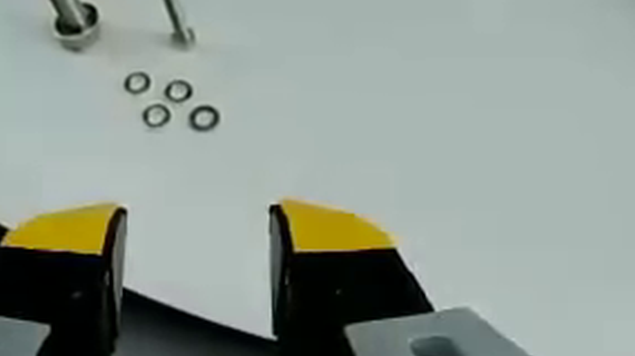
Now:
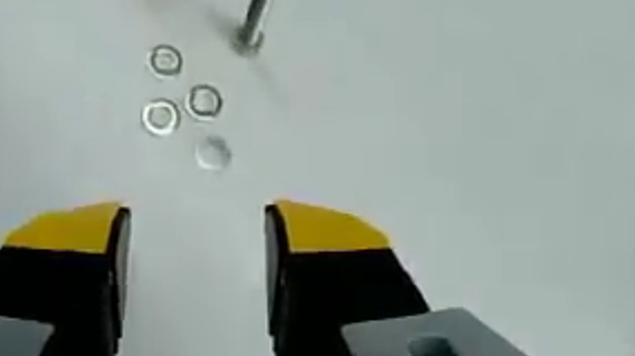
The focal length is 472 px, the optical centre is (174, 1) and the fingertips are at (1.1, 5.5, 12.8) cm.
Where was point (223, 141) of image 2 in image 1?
[207, 106]
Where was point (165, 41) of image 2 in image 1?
[130, 71]
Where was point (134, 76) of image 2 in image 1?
[122, 104]
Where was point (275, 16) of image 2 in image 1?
[194, 13]
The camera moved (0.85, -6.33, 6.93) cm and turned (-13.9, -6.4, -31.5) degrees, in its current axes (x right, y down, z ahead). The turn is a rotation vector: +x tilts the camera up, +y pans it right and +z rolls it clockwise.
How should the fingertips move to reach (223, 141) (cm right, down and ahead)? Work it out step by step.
Match in image 1: (207, 106)
Lens distortion: small
Without the rotation = (207, 106) rotated by (13.9, 6.4, 31.5) degrees = (228, 11)
Shift in y = 11 − 141 = -130 px
Pixels from centre = 11 − 1 = 10 px
Depth = (focal length × move down − pixels from centre × move ahead) ÷ shift = (472 × (-6.33) − 10 × 6.93) ÷ (-130) = (-2987.76 − 69.3) ÷ (-130) = -3057.06 ÷ (-130) = 23.5 cm
Right of the camera ≈ 2.5 cm
Down from the camera ≈ 7.2 cm
From the fingertips = (right, down, depth) − fingertips = (2.5, 7.2, 23.5) − (1.1, 5.5, 12.8) = (1.4, 1.7, 10.7) cm
Would the fingertips close on that exact spot? no
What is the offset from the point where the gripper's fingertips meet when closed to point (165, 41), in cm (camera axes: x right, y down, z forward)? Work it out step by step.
Match in image 1: (130, 71)
Lens distortion: small
Without the rotation = (130, 71) rotated by (13.9, 6.4, 31.5) degrees = (181, -58)
Shift in y = -58 − 41 = -99 px
Pixels from centre = -58 − 1 = -59 px
Depth = (focal length × move down − pixels from centre × move ahead) ÷ shift = (472 × (-6.33) − (-59) × 6.93) ÷ (-99) = (-2987.76 − (-408.87)) ÷ (-99) = -2578.89 ÷ (-99) = 26.0 cm
Right of the camera = (x − centre x) × depth ÷ focal length = (165 − 174) × 26.0 ÷ 472 = -0.5 cm
Down from the camera = (y − centre y) × depth ÷ focal length = (41 − 1) × 26.0 ÷ 472 = 2.2 cm
From the fingertips = (right, down, depth) − fingertips = (-0.5, 2.2, 26.0) − (1.1, 5.5, 12.8) = (-1.6, -3.3, 13.2) cm
Would the fingertips close on that exact spot? no
